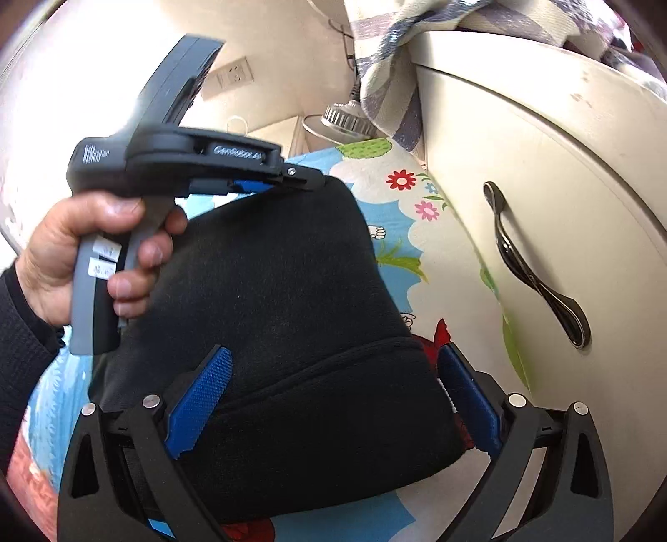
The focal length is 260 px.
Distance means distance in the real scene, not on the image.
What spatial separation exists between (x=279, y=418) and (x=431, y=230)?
203 mm

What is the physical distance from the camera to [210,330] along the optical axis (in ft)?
0.43

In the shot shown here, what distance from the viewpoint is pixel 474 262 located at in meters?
0.20

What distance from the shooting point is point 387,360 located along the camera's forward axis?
0.342 feet

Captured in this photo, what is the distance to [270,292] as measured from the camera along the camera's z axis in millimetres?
136

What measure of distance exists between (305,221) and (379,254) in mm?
88

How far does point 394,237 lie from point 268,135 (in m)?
0.55

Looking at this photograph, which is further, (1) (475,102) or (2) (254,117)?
(2) (254,117)

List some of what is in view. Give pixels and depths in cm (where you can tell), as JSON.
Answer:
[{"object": "white cabinet", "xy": [542, 208], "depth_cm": 10.1}, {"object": "dark sleeve", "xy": [21, 358]}]

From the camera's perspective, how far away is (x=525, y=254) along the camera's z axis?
0.13 metres

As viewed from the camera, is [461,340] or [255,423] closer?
[255,423]

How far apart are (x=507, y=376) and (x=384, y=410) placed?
4.17 inches

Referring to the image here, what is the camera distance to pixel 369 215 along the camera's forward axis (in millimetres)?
259

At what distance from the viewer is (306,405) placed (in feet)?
0.33

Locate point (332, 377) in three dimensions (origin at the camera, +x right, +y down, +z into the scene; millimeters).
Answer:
(-1, 43, 103)

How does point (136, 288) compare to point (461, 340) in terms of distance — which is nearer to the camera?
point (136, 288)

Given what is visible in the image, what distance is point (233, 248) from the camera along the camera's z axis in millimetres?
160

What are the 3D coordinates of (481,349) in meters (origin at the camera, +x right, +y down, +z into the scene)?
(0.102, 0.051, 0.154)
